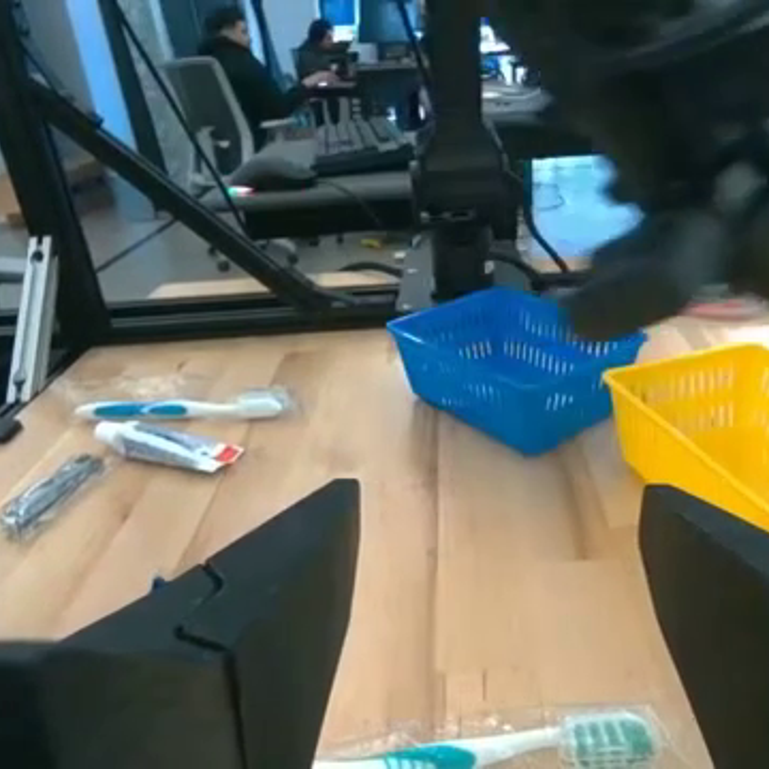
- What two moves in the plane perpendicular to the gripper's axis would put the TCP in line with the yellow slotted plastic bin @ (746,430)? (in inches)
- Move the gripper 6.9 inches right and 4.8 inches down.
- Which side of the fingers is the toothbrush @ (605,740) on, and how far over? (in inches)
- Just about 1.8 inches right.
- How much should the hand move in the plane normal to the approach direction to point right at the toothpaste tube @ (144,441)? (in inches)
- The in-plane displacement from the gripper axis to the toothpaste tube @ (144,441) amounts to 8.4 inches left and 5.5 inches down.
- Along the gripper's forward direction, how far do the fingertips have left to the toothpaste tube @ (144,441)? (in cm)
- 32.3 centimetres.
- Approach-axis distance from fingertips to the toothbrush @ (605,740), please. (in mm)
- About 93 millimetres along the axis.
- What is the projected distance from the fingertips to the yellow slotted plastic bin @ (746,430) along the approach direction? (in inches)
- The yellow slotted plastic bin @ (746,430): 12.0 inches.
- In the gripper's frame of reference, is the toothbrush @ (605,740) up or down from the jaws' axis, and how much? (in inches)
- The gripper's vertical error to the toothbrush @ (605,740), expressed in its own frame, is 5.9 inches down.
